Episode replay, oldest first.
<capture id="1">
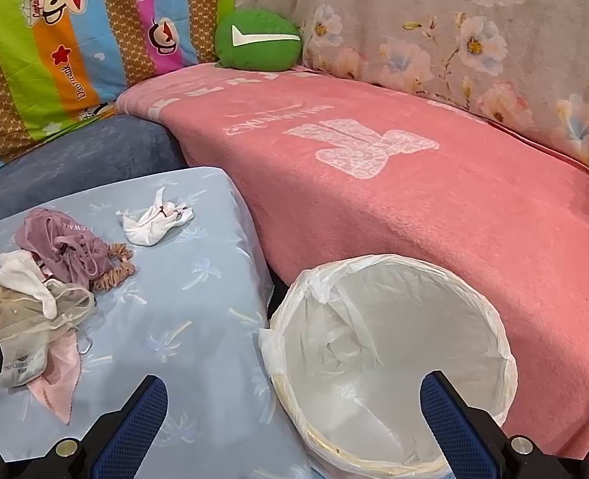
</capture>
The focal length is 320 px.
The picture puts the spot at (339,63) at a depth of 110.4cm.
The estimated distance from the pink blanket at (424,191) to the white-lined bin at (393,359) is 25.3cm.
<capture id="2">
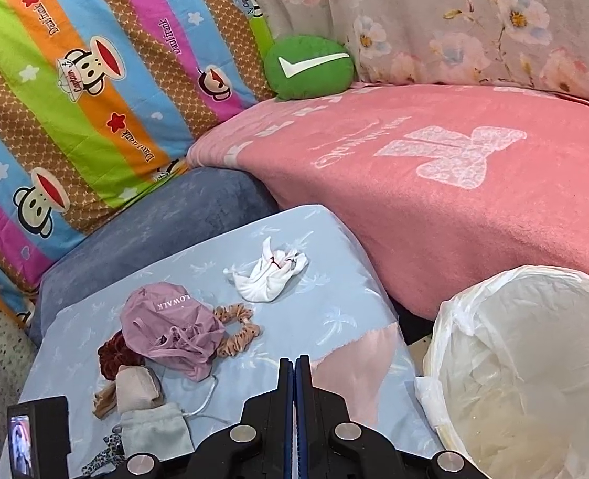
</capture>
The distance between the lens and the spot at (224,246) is 55.8cm.
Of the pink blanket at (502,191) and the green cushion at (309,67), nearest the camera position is the pink blanket.
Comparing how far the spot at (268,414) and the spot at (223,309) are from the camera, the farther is the spot at (223,309).
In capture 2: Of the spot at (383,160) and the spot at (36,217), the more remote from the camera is the spot at (36,217).
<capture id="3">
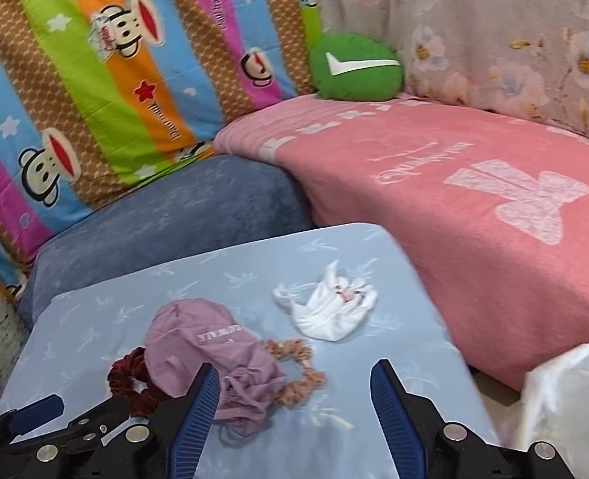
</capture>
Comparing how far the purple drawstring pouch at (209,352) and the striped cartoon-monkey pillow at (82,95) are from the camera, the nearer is the purple drawstring pouch.
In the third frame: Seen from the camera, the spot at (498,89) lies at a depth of 80.5cm.
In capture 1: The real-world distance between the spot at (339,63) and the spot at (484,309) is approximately 109.5cm.
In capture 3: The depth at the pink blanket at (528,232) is 34.7cm.
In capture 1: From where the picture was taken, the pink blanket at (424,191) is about 45.2cm away.
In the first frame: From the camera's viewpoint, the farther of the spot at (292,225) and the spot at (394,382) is the spot at (292,225).
